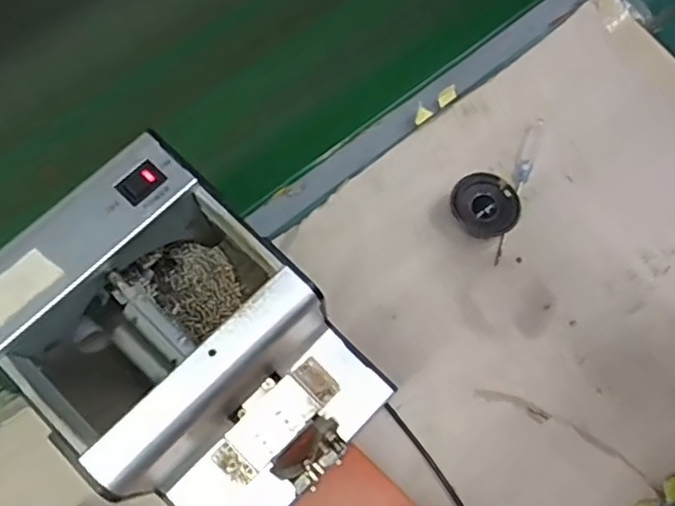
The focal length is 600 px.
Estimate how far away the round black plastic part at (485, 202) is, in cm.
43.9
